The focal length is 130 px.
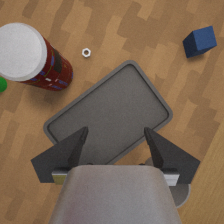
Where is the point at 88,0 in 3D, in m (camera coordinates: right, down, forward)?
(-0.048, -0.231, 0.266)

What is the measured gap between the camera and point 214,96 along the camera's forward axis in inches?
10.36

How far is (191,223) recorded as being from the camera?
110.4 cm

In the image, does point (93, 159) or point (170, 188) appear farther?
point (93, 159)

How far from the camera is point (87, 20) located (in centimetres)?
26.7

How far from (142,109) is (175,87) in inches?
3.34

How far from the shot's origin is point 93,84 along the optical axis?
271 mm

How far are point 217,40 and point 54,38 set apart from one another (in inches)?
13.47

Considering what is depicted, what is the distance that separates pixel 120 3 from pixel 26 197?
18.04 inches

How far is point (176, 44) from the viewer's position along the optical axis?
0.26 m

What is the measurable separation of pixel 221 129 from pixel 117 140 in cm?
124.3

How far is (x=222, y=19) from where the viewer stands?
257 mm

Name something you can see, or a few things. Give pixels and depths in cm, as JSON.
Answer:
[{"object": "block", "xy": [199, 41], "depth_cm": 22.5}, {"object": "can", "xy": [29, 57], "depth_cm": 16.3}, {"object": "tray", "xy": [112, 115], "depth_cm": 26.9}, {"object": "nut", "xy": [85, 50], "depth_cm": 26.5}]

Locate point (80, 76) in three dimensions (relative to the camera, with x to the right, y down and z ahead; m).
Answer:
(-0.067, -0.075, 0.271)

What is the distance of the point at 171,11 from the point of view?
260 millimetres

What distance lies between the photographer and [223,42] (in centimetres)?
25.9

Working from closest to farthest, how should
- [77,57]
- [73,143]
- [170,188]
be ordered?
[73,143] < [170,188] < [77,57]
